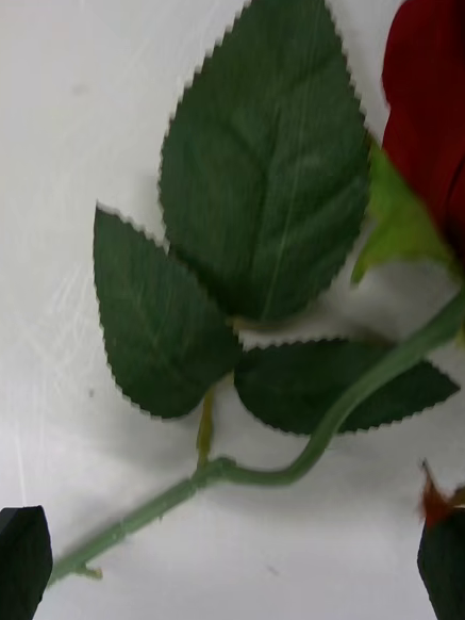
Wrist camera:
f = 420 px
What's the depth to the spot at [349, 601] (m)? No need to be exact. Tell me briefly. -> Somewhere near 0.13 m.
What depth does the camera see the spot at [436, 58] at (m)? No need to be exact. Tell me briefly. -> Roughly 0.09 m.
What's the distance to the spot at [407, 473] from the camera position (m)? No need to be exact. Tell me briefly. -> Approximately 0.12 m.
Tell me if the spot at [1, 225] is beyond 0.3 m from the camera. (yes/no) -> No
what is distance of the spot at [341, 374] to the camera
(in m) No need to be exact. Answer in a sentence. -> It's 0.11 m away.
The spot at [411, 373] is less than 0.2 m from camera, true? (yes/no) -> Yes
